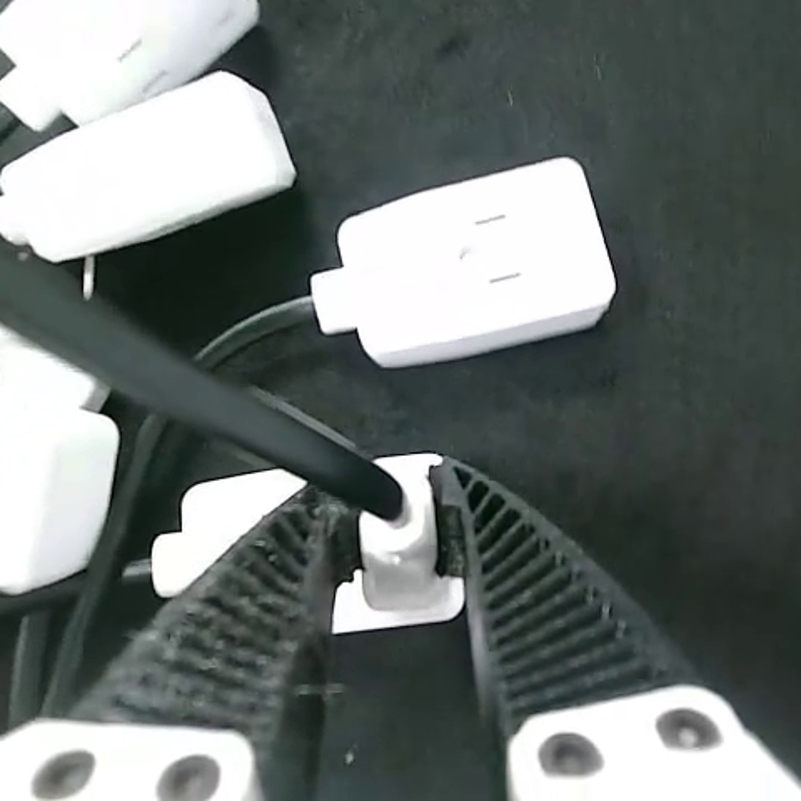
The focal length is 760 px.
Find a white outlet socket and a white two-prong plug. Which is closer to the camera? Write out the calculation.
White outlet socket: pixel (471, 261), depth ≈ 14.1 cm
White two-prong plug: pixel (397, 566), depth ≈ 12.0 cm
Comparison: 12.0 < 14.1
Closer to the camera: white two-prong plug
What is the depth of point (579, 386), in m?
0.15
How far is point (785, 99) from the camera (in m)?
0.17
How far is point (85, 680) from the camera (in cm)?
14.4
